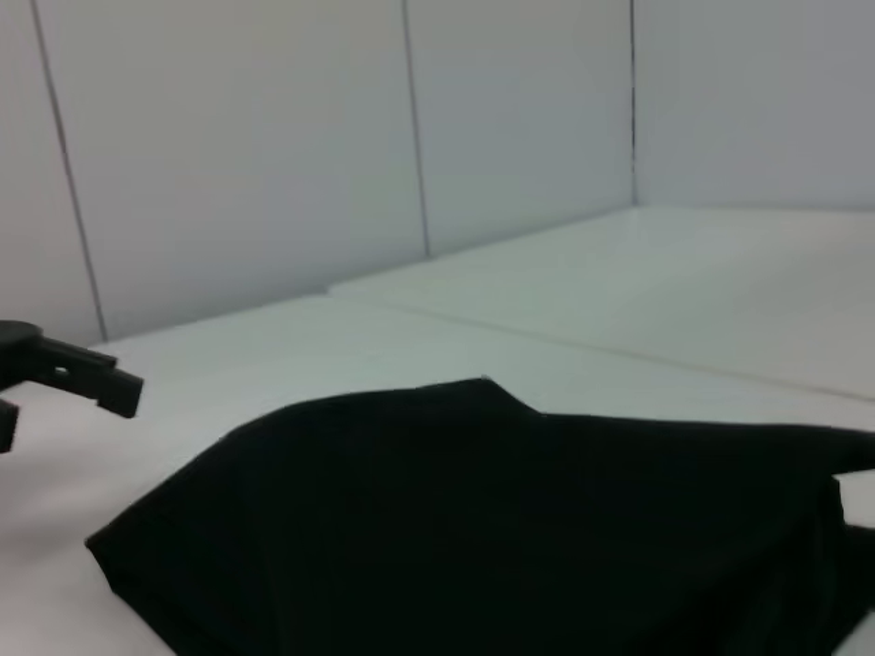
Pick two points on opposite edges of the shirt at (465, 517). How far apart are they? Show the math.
Actual size ≈ 32.2 cm
Opposite edges: (118, 517), (842, 517)
Size in pixels = 842 - 118 = 724 px
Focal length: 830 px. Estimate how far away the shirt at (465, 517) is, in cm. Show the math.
Depth = focal length × actual size / size in pixels = 830 × 32.2 / 724 = 36.9 cm
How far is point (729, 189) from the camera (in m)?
1.161
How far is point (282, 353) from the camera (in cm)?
69.0
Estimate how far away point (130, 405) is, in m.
0.439
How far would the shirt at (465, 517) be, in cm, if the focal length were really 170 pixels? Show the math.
Depth = focal length × actual size / size in pixels = 170 × 32.2 / 724 = 7.6 cm
